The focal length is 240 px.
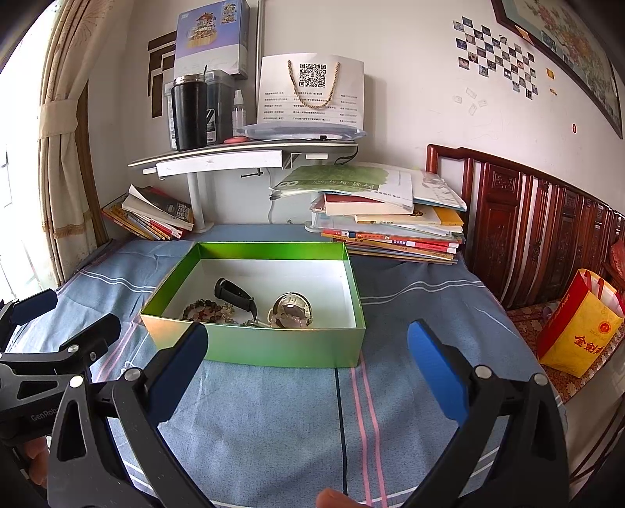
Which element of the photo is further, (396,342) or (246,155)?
(246,155)

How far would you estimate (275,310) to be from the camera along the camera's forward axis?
0.335 metres

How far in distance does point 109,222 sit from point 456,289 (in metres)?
0.945

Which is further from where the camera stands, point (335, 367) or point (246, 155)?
point (246, 155)

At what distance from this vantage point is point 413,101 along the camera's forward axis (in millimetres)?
541

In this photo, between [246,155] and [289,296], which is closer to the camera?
[289,296]

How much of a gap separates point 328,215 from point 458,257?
1.074 ft

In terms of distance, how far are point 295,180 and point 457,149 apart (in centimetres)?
52.3

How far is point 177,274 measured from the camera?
0.348 m

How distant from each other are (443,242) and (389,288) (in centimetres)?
17.1

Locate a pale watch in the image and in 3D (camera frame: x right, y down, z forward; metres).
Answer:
(293,310), at (-0.023, 0.081, 0.337)

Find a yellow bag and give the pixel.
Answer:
(577, 331)

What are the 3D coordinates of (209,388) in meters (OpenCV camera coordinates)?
(-0.122, 0.165, 0.244)

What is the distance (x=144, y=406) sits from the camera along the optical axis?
0.170ft

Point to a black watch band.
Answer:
(234,292)

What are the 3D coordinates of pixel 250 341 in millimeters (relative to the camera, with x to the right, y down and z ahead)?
(-65, 98, 252)

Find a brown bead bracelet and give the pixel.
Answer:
(204, 309)

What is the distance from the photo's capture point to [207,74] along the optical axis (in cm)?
38.4

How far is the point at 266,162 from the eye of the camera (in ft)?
1.209

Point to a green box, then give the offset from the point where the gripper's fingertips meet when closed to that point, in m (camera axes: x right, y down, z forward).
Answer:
[273, 345], offset (-0.041, 0.066, 0.125)

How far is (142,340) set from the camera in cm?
29.5

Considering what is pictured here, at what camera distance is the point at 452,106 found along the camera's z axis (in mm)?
530

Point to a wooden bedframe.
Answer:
(526,222)
